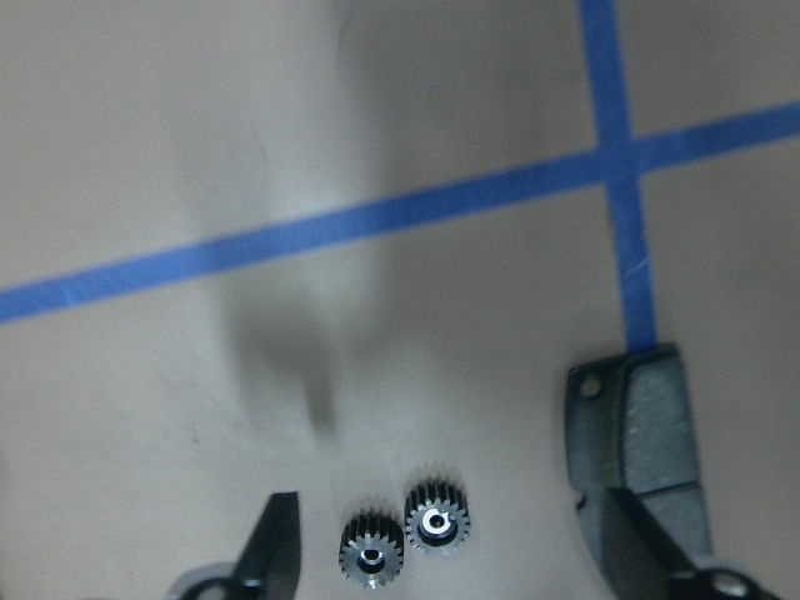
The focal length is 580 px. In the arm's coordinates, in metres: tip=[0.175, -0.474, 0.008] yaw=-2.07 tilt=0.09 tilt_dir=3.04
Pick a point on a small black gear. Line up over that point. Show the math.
Small black gear: pixel (370, 549)
Going straight down, the gripper lands at: (437, 456)
Offset right in the image ≈ -0.024 m
Offset up in the image ≈ -0.030 m
Image right, in the arm's axes = (cos(yaw), sin(yaw)) = (cos(-2.07), sin(-2.07)) = (-0.479, -0.878)
Image up, in the arm's axes = (-sin(yaw), cos(yaw)) = (0.878, -0.479)
Move = offset right * image right + offset up * image up = -0.024 * (-0.479, -0.878) + (-0.030) * (0.878, -0.479) = (-0.015, 0.035) m
Target = tip + move = (0.175, -0.474) + (-0.015, 0.035) = (0.160, -0.439) m
Distance to move = sqrt((-0.015)^2 + 0.035^2) = 0.038 m
Lined up before moving (within 0.02 m)? 0.038 >= 0.02, so no
